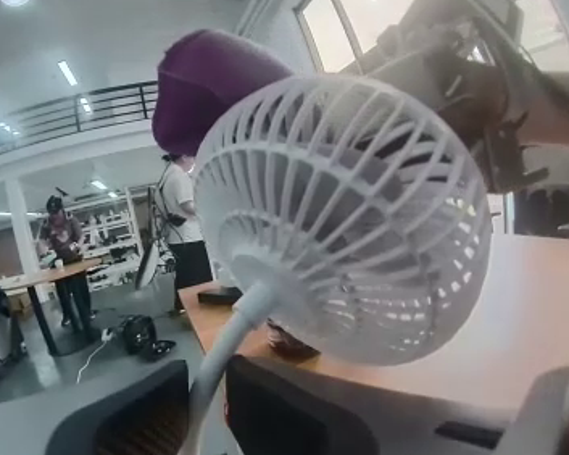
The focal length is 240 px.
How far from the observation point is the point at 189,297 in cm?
62.4

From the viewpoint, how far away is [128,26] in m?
3.476

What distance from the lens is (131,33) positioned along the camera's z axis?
3548 millimetres

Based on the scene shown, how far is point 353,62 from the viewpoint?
346.5cm

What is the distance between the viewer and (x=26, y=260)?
2.523 metres

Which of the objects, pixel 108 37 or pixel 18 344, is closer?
pixel 18 344

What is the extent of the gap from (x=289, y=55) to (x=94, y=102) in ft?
12.009

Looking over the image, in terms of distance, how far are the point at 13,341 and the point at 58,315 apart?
4.159 feet

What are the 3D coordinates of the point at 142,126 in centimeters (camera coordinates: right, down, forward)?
(-226.4, -176.7, 346.2)

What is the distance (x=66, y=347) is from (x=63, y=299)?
1.785 feet

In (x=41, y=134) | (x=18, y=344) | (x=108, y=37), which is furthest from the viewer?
(x=108, y=37)

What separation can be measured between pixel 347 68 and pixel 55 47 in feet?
18.298

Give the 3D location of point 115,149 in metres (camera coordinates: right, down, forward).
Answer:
(-2.694, -1.376, 3.278)

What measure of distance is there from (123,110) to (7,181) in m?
2.443

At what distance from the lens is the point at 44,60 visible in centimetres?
296.3

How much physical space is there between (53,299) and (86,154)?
9.053ft

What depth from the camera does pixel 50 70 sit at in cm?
330.4

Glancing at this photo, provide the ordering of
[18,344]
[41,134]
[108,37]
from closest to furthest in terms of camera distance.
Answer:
[18,344] < [41,134] < [108,37]

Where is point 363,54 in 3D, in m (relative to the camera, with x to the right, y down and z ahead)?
(1.293, -2.502, 3.324)

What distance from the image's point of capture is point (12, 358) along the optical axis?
108.1 centimetres

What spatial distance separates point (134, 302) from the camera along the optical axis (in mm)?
2668
